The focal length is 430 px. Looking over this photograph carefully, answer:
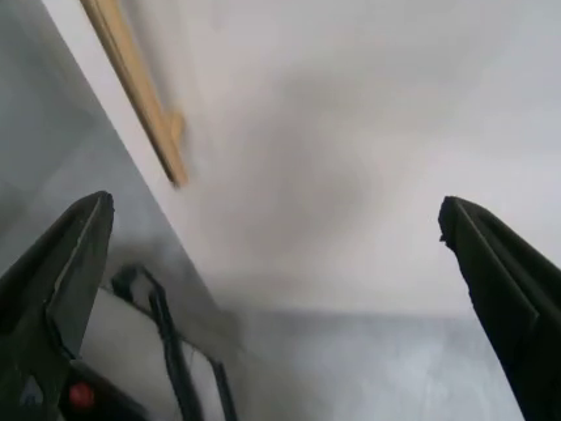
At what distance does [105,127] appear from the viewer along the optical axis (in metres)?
0.997

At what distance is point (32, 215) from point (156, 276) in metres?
0.320

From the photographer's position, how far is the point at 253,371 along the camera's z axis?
2.607 ft

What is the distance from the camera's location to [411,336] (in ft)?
2.641

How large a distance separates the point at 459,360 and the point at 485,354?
1.84 inches

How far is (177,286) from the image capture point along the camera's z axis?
85.8cm

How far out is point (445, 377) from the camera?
2.552 ft

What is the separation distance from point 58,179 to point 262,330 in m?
0.568

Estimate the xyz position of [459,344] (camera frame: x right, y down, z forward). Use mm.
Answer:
(324, 244, 796)

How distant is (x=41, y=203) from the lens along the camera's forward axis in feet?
2.994

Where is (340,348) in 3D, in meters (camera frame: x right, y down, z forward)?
(0.111, 0.258, 0.803)

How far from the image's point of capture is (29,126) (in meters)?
0.809

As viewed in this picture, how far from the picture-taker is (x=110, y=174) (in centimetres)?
95.4

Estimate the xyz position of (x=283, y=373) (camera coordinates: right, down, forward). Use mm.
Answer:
(4, 303, 791)

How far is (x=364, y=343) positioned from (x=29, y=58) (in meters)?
0.808

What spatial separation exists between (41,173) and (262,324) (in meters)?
0.574

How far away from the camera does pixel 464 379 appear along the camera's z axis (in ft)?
2.541
